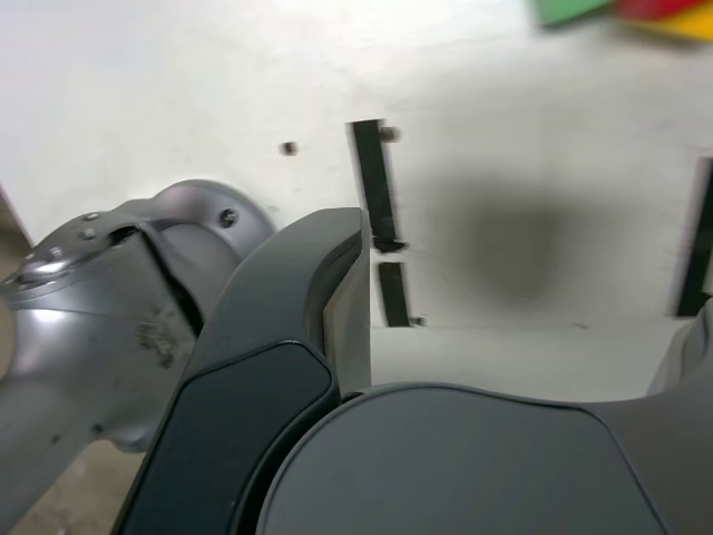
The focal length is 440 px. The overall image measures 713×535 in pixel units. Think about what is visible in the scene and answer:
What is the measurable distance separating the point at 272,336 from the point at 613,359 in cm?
28.7

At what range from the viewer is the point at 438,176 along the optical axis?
25.2cm

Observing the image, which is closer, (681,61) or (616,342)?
(681,61)

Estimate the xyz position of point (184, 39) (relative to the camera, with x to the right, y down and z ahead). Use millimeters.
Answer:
(-96, -130, 245)

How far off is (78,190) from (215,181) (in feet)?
0.388

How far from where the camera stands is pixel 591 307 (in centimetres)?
27.3

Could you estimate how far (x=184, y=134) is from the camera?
0.276 m

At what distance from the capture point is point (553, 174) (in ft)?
0.776

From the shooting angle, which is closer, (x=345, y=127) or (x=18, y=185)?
(x=345, y=127)

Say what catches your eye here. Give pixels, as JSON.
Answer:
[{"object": "green cube", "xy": [568, 10]}]

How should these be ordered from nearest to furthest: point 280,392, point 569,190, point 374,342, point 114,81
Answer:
1. point 280,392
2. point 569,190
3. point 114,81
4. point 374,342

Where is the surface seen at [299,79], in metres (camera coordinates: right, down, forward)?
(-0.030, -0.105, 0.242)

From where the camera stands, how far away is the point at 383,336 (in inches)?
12.71

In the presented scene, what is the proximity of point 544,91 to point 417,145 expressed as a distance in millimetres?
69

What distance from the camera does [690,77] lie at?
0.656ft

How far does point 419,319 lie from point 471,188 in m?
0.102

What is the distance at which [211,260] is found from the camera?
27.1 cm

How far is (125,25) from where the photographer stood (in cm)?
24.9
